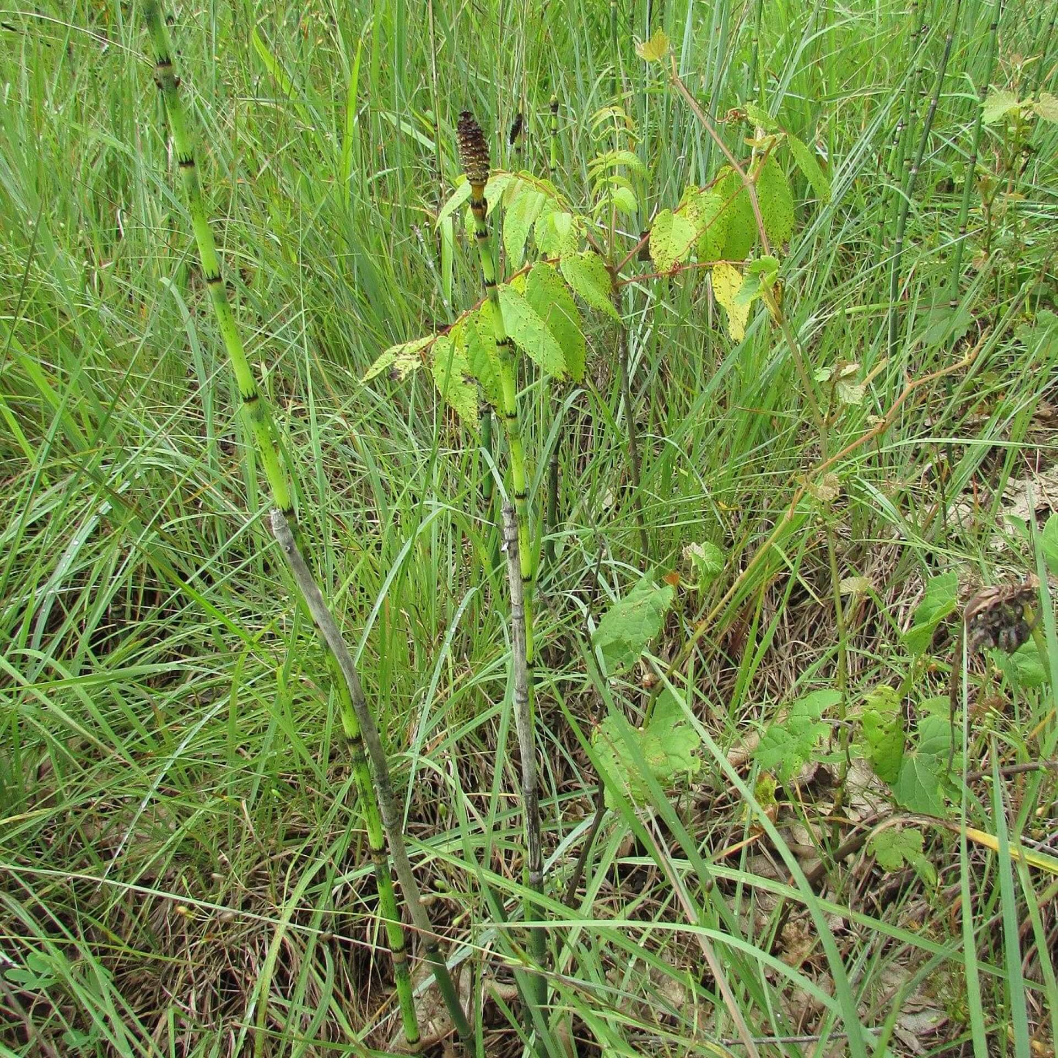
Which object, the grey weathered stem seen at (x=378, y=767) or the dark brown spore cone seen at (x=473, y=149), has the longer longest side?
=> the grey weathered stem
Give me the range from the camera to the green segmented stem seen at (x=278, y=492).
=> about 46.4 centimeters
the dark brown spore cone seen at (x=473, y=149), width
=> about 1.0 centimeters
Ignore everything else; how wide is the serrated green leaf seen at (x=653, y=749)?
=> about 4.0 centimeters
